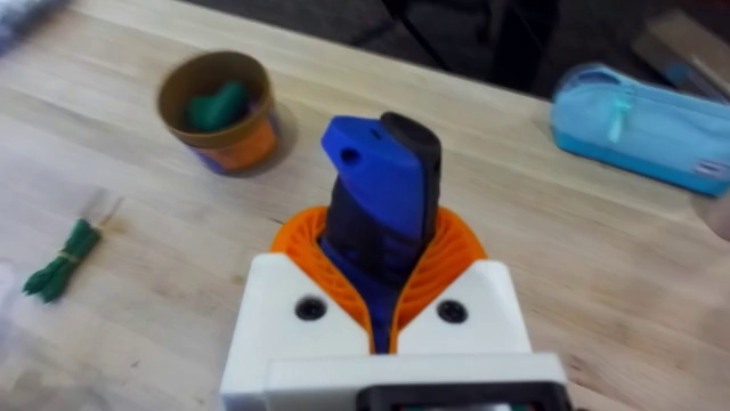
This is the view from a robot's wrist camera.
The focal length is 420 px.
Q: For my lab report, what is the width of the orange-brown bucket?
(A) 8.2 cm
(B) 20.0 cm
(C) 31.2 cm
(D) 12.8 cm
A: D
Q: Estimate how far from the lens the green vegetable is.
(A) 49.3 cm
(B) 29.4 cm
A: A
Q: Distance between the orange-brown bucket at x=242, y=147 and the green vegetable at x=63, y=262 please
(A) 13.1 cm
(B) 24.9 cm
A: B
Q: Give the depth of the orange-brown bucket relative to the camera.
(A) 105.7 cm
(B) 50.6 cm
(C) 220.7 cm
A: B
